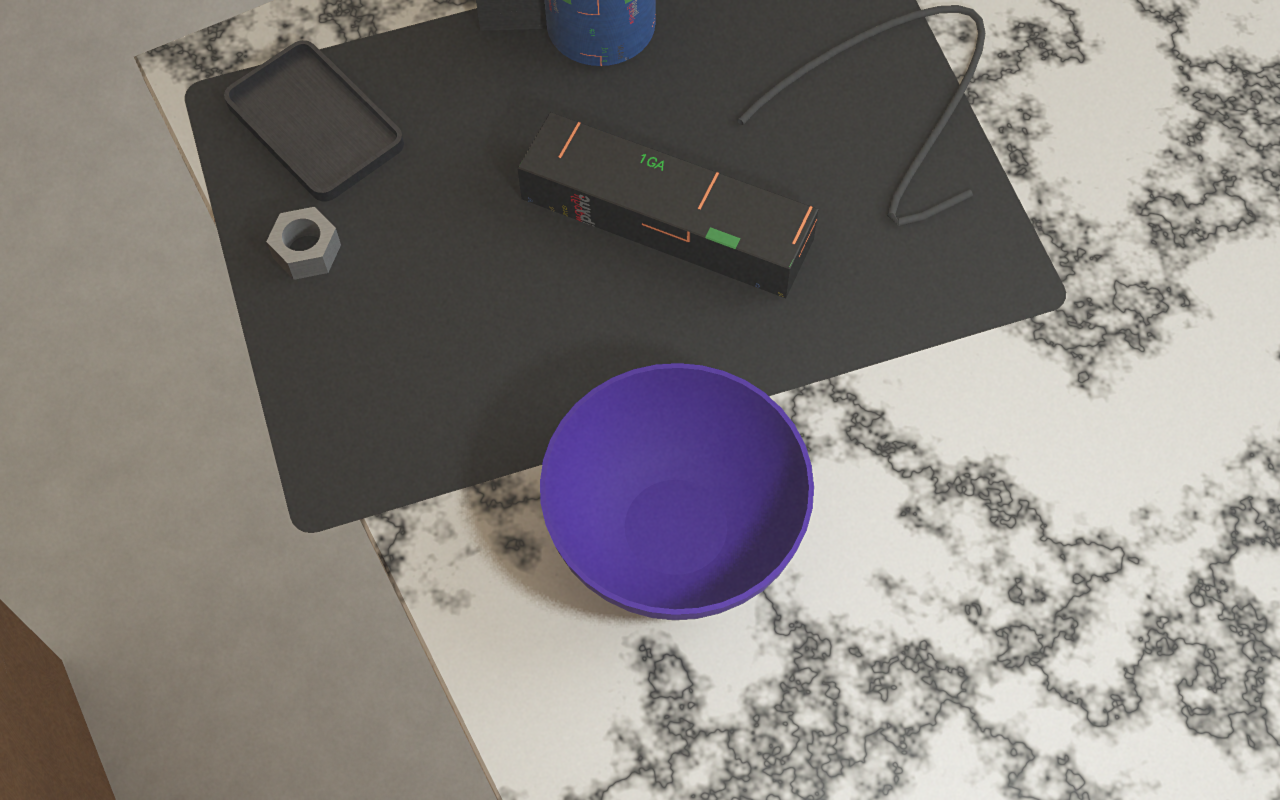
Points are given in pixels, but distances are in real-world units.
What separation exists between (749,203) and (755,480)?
18.3 cm

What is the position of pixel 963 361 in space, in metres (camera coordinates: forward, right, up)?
(1.041, 0.202, 0.024)

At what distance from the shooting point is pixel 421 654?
1.867 m

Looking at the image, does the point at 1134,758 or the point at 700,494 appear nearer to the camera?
the point at 1134,758

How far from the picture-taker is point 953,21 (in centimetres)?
116.2

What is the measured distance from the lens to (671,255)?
3.533 ft

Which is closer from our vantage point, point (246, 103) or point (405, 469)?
point (405, 469)

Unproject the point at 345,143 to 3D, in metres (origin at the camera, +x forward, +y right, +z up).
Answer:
(1.117, -0.197, 0.172)

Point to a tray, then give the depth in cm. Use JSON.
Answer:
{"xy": [314, 120], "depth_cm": 112.6}

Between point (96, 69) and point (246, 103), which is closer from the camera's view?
point (246, 103)

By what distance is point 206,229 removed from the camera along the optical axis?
212.6 cm

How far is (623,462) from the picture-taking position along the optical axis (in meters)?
0.998

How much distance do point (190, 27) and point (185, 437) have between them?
623 mm

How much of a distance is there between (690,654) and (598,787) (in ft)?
0.303

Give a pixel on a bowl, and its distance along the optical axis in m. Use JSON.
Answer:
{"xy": [676, 491], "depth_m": 0.999}

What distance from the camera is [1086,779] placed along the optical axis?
92.2cm

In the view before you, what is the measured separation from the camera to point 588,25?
1103mm

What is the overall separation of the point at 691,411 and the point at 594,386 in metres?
0.074

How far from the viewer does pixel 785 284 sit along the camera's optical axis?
1047 millimetres
